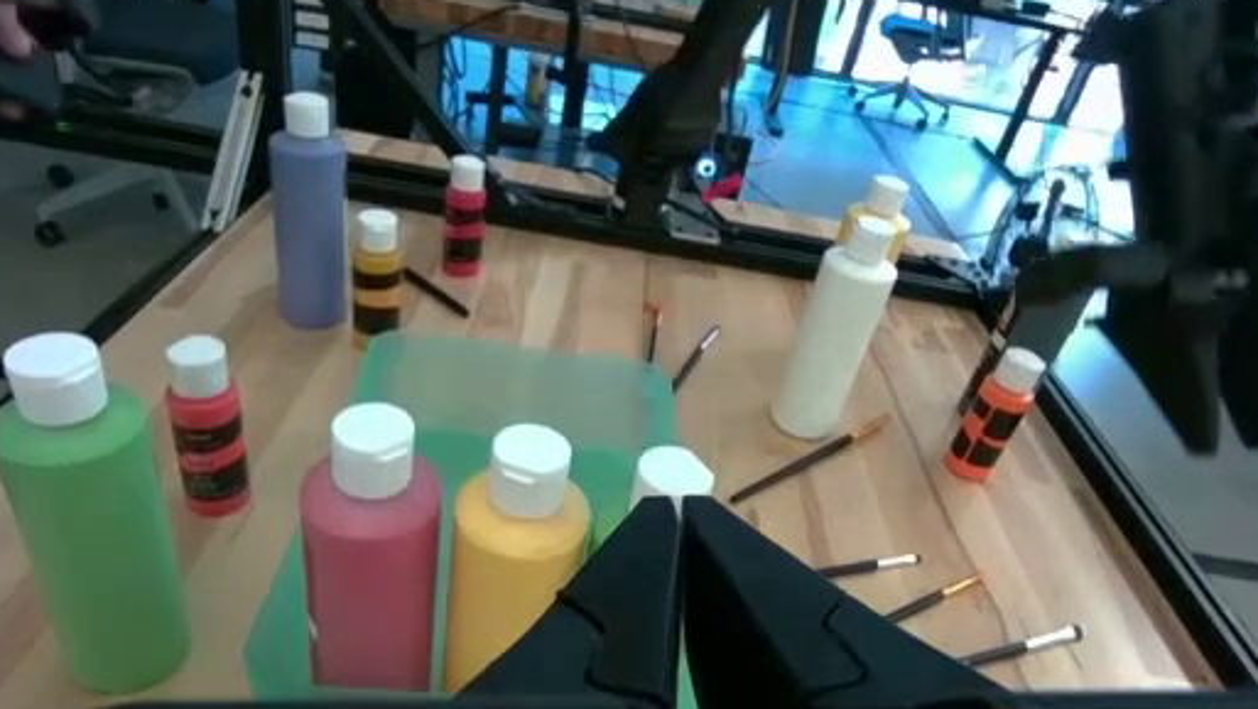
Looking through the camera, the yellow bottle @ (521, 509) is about 27 centimetres away.
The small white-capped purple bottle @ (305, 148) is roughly 5 centimetres across.
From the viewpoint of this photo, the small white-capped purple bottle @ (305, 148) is 52 centimetres away.
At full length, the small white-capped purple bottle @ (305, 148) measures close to 17 centimetres.
